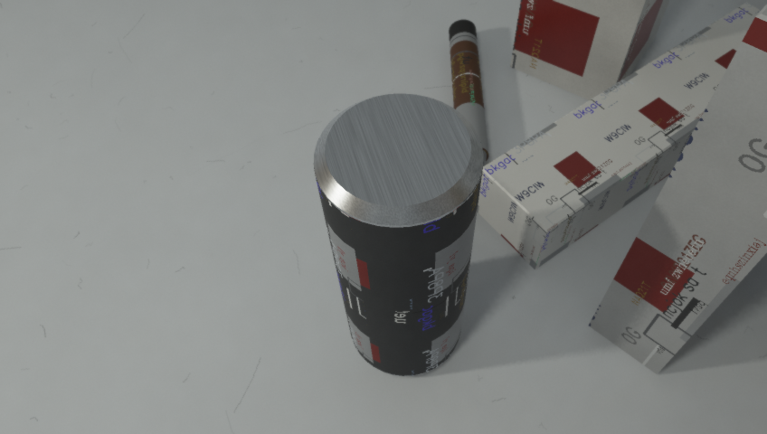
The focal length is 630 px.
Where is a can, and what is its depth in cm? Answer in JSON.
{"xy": [401, 224], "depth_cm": 18.1}
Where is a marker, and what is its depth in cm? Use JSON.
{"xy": [468, 78], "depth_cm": 37.1}
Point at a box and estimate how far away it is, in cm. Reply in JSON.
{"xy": [607, 146], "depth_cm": 31.3}
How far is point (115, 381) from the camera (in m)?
0.30
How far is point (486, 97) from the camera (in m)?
0.39
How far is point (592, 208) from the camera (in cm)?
30.4
